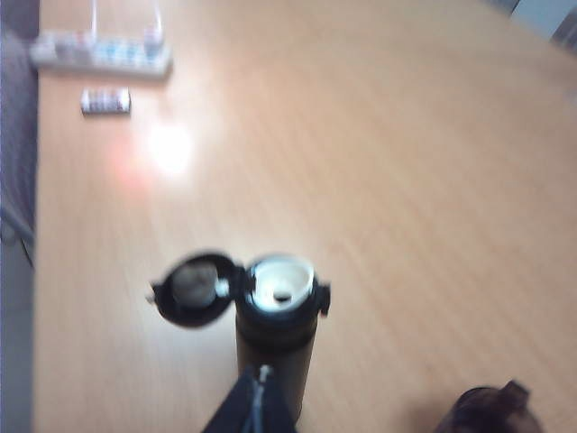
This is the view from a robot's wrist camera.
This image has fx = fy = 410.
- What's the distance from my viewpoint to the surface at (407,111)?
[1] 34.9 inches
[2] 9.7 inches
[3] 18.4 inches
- [1] 34.9 inches
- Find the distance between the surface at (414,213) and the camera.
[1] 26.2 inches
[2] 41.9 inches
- [1] 26.2 inches
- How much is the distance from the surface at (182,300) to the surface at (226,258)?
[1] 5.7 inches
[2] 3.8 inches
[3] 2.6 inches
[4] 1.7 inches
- [4] 1.7 inches
